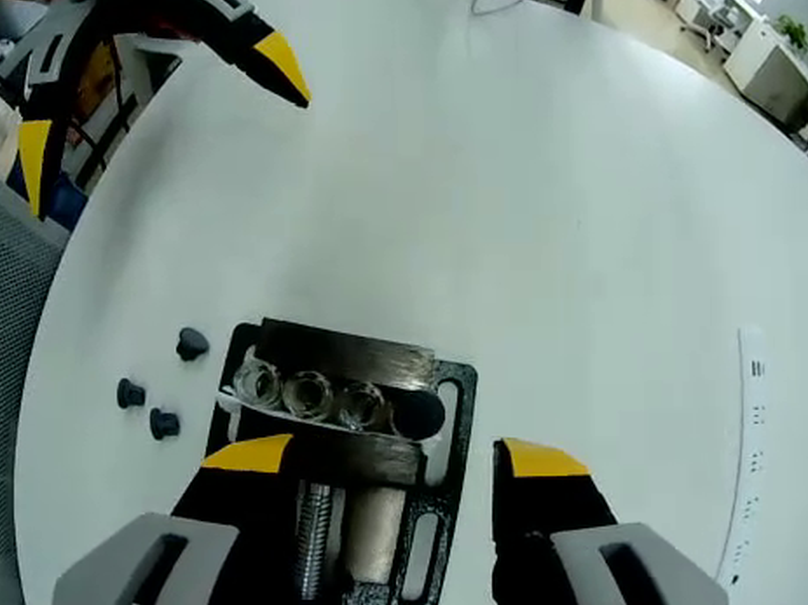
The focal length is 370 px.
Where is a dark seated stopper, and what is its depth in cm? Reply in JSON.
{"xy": [419, 419], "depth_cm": 12.7}
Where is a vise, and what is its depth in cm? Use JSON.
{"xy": [335, 349], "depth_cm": 15.7}
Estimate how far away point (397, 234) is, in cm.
23.2
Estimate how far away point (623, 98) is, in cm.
31.8
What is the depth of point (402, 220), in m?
0.236
